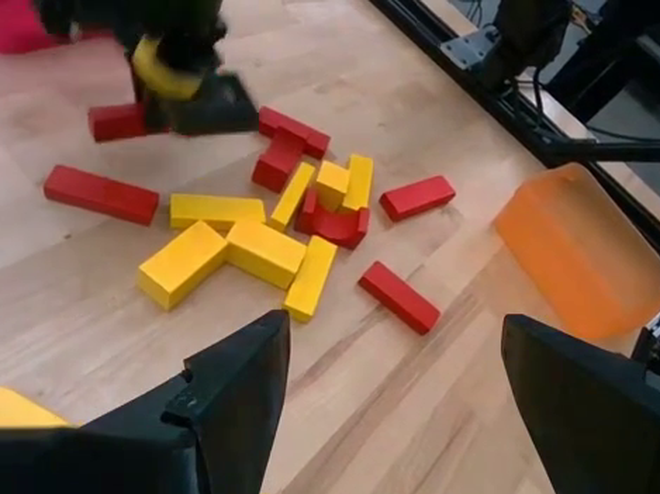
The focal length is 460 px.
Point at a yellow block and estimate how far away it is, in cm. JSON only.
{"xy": [175, 269], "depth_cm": 32.0}
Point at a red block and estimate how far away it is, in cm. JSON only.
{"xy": [87, 190], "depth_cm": 33.8}
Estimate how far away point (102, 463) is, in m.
0.041
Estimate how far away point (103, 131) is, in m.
0.346
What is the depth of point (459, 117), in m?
0.611
